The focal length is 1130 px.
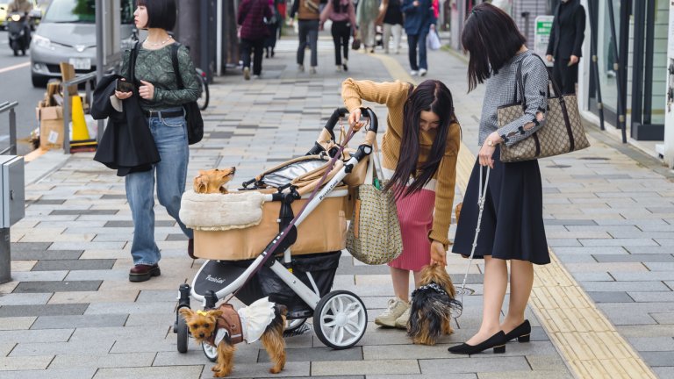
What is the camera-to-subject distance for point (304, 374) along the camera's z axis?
467 cm

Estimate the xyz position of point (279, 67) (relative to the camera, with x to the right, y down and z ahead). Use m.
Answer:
(-1.18, -2.50, 23.17)

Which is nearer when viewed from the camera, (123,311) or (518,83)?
(518,83)

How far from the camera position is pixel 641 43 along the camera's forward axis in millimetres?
11312

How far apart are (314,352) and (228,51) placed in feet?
58.1

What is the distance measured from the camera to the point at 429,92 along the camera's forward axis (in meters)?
4.86

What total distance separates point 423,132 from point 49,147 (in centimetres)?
741

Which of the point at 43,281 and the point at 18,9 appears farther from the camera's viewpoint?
the point at 18,9

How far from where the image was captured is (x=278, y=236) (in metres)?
4.73

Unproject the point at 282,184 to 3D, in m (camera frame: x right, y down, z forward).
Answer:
(-0.24, -0.02, 4.94)

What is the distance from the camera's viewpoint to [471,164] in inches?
392

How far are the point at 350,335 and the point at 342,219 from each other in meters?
0.53

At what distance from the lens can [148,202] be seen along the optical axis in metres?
6.31

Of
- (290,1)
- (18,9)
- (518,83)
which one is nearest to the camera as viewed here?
(518,83)

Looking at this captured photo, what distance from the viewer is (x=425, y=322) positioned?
16.4 ft

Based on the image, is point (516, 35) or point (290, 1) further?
point (290, 1)

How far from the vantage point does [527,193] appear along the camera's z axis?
4.80 meters

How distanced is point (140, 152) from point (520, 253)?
90.3 inches

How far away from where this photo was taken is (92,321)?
552cm

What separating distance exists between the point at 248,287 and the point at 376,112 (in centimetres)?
930

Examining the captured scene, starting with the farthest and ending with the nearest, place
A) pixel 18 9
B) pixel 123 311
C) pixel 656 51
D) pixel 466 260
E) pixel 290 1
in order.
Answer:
pixel 290 1 → pixel 18 9 → pixel 656 51 → pixel 466 260 → pixel 123 311

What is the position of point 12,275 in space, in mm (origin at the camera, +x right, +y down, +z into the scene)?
(-1857, 490, 6465)

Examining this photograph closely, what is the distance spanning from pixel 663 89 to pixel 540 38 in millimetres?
3850
